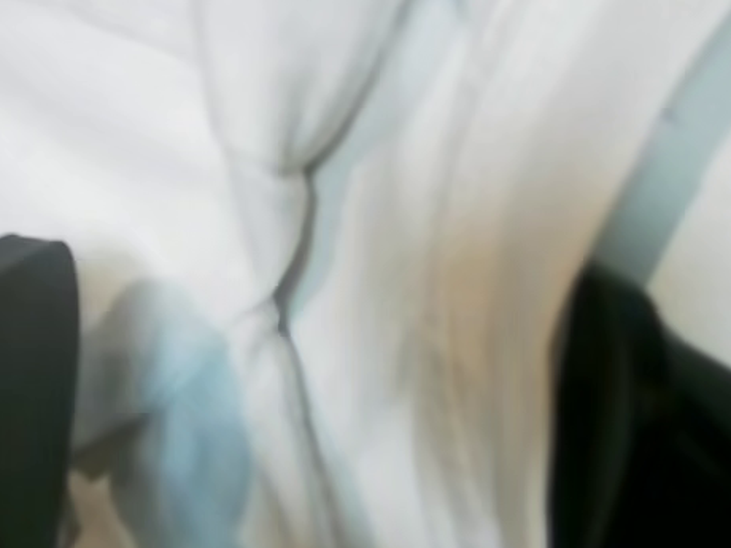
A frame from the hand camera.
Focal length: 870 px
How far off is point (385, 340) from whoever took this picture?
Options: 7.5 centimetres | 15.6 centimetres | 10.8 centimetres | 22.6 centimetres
10.8 centimetres
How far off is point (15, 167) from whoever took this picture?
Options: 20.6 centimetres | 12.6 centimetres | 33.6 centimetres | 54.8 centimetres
12.6 centimetres
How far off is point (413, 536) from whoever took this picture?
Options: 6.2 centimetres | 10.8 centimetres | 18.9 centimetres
10.8 centimetres
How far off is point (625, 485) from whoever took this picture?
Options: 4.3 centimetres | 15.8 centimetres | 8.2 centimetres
8.2 centimetres
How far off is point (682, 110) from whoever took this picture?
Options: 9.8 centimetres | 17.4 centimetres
9.8 centimetres
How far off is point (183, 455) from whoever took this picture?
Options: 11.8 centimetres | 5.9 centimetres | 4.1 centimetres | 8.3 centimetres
11.8 centimetres
